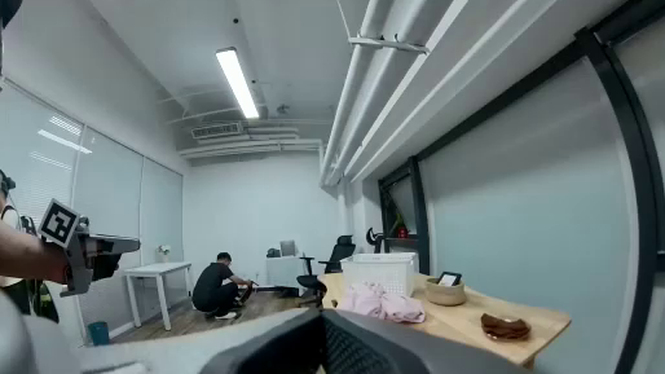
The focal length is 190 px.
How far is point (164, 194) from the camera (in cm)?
290.9
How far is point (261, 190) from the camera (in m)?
3.810
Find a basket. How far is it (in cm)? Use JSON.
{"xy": [391, 269], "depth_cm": 85.6}
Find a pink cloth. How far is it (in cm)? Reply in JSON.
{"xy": [368, 299], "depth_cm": 69.5}
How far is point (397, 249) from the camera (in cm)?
255.1
